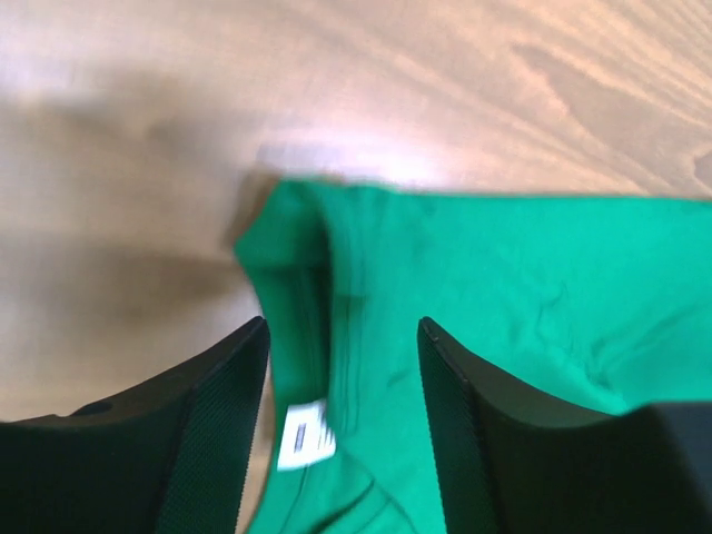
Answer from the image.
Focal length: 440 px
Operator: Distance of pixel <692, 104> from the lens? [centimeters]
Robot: 27.9 cm
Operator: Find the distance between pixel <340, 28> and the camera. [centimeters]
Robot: 15.9 cm
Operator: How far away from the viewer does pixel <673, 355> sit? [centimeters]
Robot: 35.9 cm
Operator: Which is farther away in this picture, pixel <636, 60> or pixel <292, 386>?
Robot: pixel <636, 60>
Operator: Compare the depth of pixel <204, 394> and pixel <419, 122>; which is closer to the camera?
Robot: pixel <204, 394>
